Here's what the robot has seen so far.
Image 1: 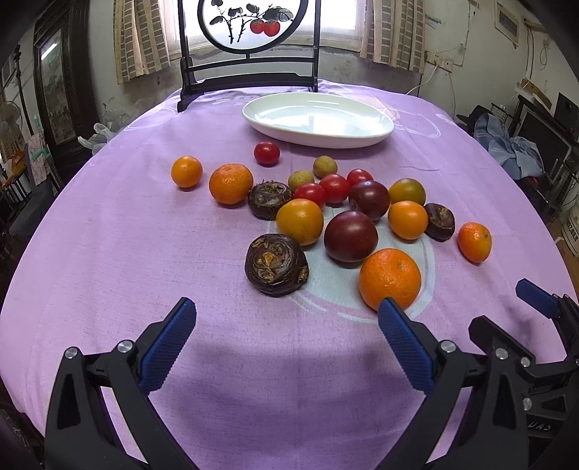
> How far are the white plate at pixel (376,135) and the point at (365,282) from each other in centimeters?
approximately 21cm
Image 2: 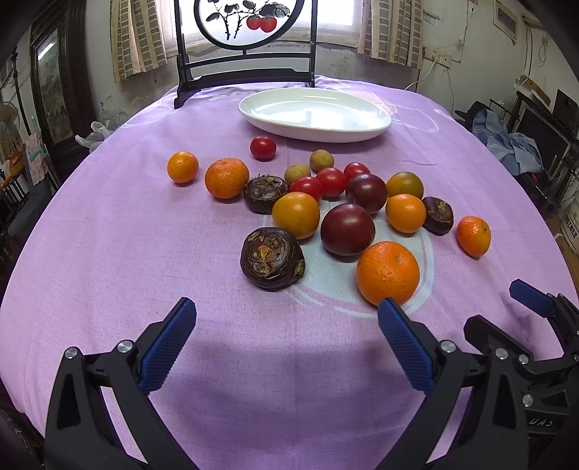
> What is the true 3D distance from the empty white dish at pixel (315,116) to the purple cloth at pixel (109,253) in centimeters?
approximately 37cm
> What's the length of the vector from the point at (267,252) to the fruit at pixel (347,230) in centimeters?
approximately 6cm
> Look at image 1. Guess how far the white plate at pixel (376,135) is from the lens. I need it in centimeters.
approximately 25cm
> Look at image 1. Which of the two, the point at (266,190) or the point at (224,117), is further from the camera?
the point at (224,117)
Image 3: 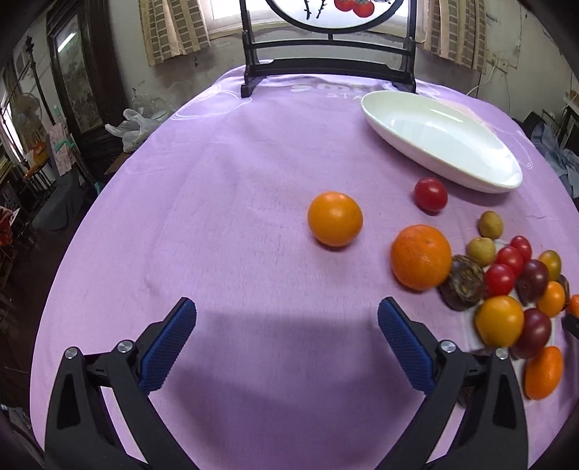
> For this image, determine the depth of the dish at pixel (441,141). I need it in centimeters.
approximately 23cm
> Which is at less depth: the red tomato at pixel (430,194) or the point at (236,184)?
the red tomato at pixel (430,194)
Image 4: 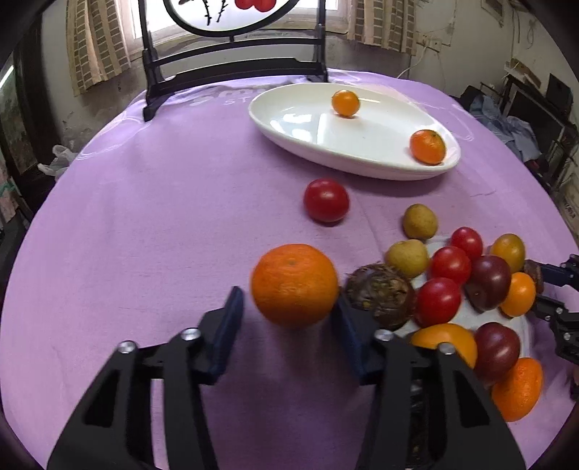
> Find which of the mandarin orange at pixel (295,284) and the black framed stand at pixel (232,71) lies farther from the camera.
the black framed stand
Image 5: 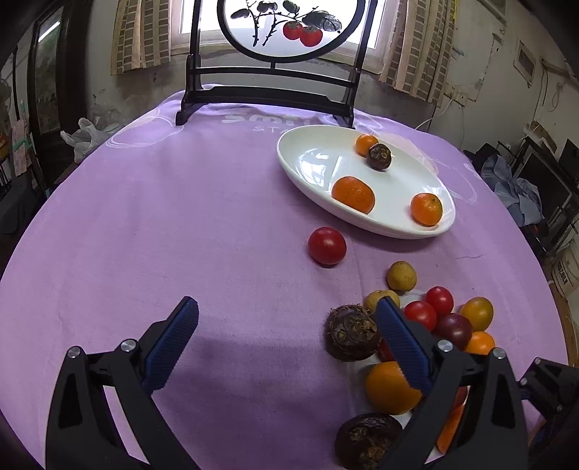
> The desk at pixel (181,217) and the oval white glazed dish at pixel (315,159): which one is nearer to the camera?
the desk
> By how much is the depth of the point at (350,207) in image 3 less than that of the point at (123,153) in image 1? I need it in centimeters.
16cm
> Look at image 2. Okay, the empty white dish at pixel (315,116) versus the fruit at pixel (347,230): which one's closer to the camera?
the fruit
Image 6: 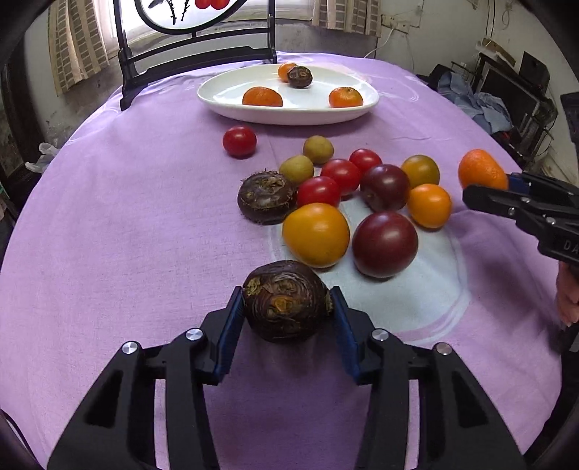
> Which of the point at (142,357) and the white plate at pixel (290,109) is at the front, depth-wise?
the point at (142,357)
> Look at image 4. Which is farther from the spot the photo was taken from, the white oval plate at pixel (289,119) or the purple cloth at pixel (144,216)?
the white oval plate
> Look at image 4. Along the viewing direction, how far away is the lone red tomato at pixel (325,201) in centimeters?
approximately 14cm
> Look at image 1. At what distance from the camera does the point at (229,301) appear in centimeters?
approximately 15cm
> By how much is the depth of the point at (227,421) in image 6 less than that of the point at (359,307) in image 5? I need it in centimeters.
6cm
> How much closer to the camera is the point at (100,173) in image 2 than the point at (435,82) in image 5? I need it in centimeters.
39cm
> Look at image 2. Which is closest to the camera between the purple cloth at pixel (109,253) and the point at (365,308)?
the point at (365,308)
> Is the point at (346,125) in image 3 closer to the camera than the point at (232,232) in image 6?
no
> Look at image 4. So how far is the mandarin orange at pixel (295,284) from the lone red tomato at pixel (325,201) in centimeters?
approximately 7cm
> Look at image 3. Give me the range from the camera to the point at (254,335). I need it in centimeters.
approximately 12cm
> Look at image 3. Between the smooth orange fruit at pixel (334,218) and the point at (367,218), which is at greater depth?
the point at (367,218)
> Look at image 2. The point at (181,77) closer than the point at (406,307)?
no
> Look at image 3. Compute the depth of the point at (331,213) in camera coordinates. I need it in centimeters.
approximately 14cm
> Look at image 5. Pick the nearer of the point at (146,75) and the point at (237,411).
the point at (237,411)
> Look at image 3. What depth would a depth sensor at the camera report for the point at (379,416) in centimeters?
approximately 9cm
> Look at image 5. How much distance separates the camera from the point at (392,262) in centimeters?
approximately 20cm
